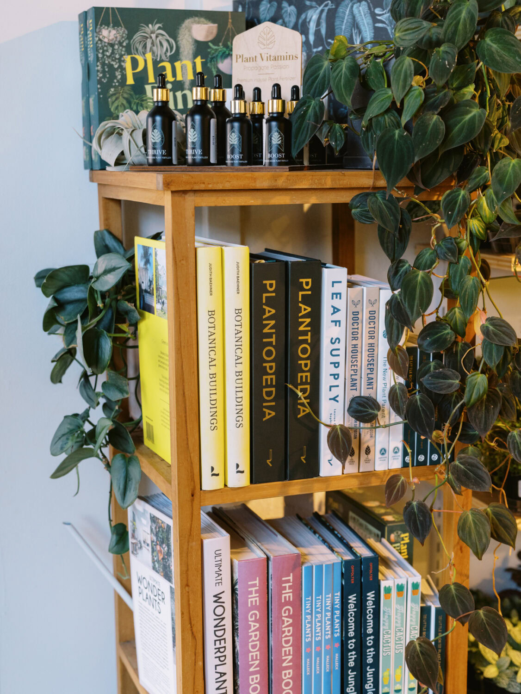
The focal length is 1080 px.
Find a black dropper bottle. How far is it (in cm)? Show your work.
Location: (161, 128)
Edges: (160, 72), (162, 166)
Span in pixels = √((162 − 160)² + (166 − 72)²) = 94 px
True span ≈ 11.0 cm
Distance = focal length × true span / span in pixels = 1080 × 11.0 / 94 = 126.4 cm
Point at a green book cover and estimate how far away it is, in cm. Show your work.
Location: (153, 54)
Edges: (88, 80), (244, 23)
Span in pixels = √((244 − 88)² + (80 − 23)²) = 166 px
True span ≈ 20.8 cm
Distance = focal length × true span / span in pixels = 1080 × 20.8 / 166 = 135.3 cm
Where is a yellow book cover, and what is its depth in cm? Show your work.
Location: (236, 359)
Edges: (234, 245), (238, 484)
Span in pixels = √((238 − 234)² + (484 − 245)²) = 239 px
True span ≈ 26.6 cm
Distance = focal length × true span / span in pixels = 1080 × 26.6 / 239 = 120.2 cm
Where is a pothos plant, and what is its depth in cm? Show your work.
Location: (96, 356)
Edges: (96, 232), (109, 551)
Span in pixels = √((109 − 96)² + (551 − 232)²) = 319 px
True span ≈ 39.8 cm
Distance = focal length × true span / span in pixels = 1080 × 39.8 / 319 = 134.7 cm
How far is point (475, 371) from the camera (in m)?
1.225
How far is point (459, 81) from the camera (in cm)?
114.9
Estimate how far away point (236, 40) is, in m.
1.333
